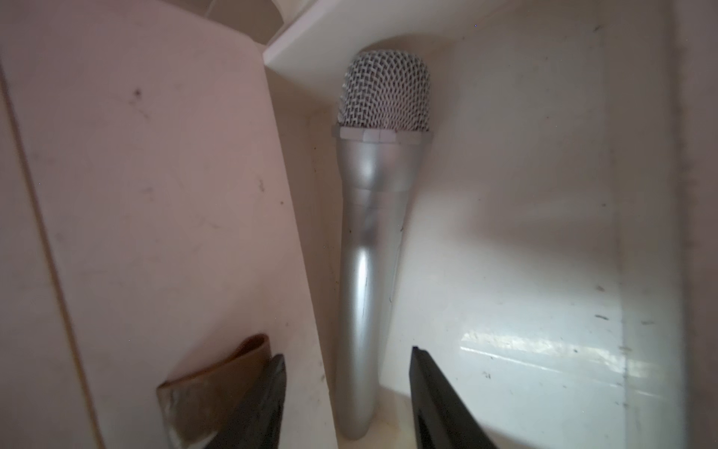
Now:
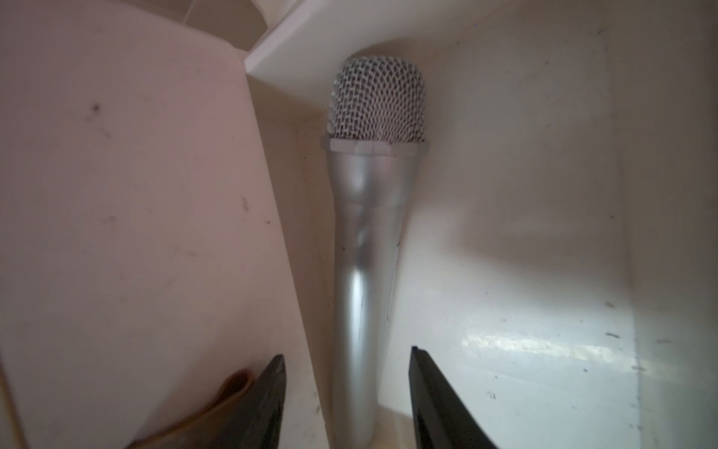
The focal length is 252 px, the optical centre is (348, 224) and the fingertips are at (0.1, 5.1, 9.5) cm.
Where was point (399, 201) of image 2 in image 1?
[404, 187]
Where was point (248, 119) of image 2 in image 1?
[267, 111]
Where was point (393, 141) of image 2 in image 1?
[398, 130]
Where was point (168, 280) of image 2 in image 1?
[198, 248]
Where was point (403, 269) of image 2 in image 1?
[406, 254]
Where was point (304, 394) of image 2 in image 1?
[311, 363]
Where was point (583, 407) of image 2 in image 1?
[572, 386]
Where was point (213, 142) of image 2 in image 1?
[237, 131]
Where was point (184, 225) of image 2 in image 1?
[212, 202]
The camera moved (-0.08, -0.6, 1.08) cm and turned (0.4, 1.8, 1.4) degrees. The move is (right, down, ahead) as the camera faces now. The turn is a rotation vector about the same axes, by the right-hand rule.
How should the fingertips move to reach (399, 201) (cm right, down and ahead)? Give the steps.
In image 1: (404, 187)
Lens distortion: small, but non-square pixels can throw off triangulation
Depth: about 12.9 cm
Right of the camera = (x - centre x) * depth / focal length = (399 - 348) * 12.9 / 252 = 2.6 cm
Down from the camera = (y - centre y) * depth / focal length = (201 - 224) * 12.9 / 252 = -1.2 cm
From the fingertips = (right, down, depth) - fingertips = (2.6, -1.2, 12.9) - (0.1, 5.1, 9.5) = (2.5, -6.3, 3.4) cm
Would the fingertips close on that exact spot? no
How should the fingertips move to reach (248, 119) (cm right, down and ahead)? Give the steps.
In image 1: (267, 111)
Lens distortion: small
Corrected for the turn = (267, 111) rotated by (-0.4, -1.8, -1.4) degrees = (256, 114)
Shift in x = 256 - 248 = 8 px, too small to triangulate
Depth: about 10.1 cm
Right of the camera: about -4.0 cm
Down from the camera: about -3.9 cm
From the fingertips = (right, down, depth) - fingertips = (-4.0, -3.9, 10.1) - (0.1, 5.1, 9.5) = (-4.1, -9.0, 0.6) cm
Would the fingertips close on that exact spot? no
